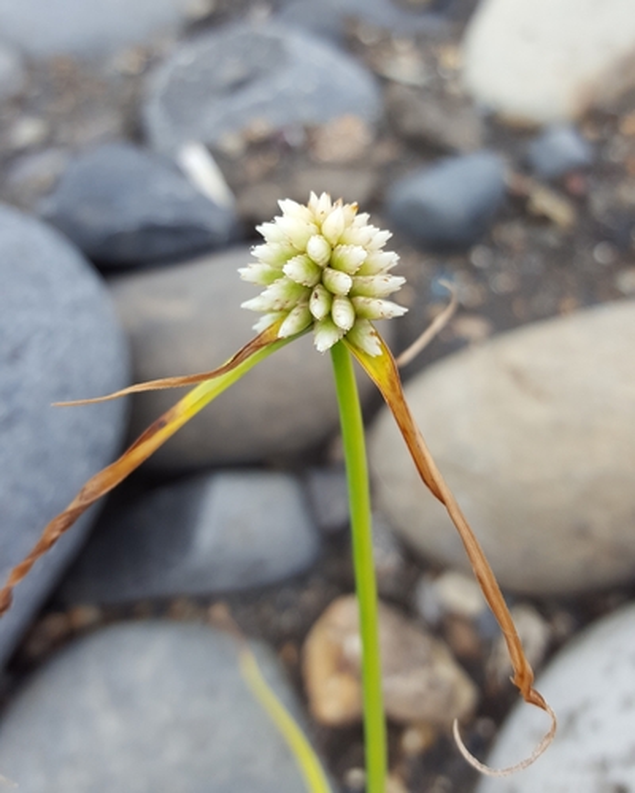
Q1. In this picture, how far from the camera is the curled dry leaf at x=470, y=541? Reply in plain English.
A1. I'd say 3.2 inches.

Q2. How far is the white flower head at x=324, y=273 away from the curled dry leaf at x=470, y=541? Reply in plain English.
A2. Around 0.9 inches, point to point.

Q3. From this vantage point, how far off is the white flower head at x=324, y=273? Reply in plain English.
A3. Estimated at 3.4 inches.

